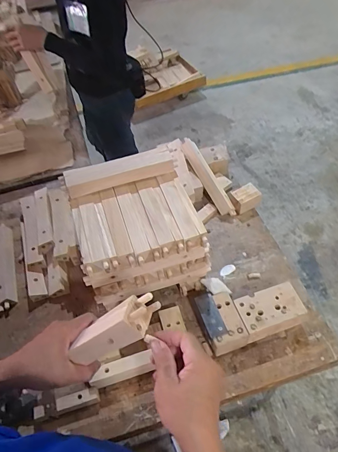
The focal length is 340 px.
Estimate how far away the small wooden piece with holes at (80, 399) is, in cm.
68.4
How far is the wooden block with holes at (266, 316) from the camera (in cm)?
75.7
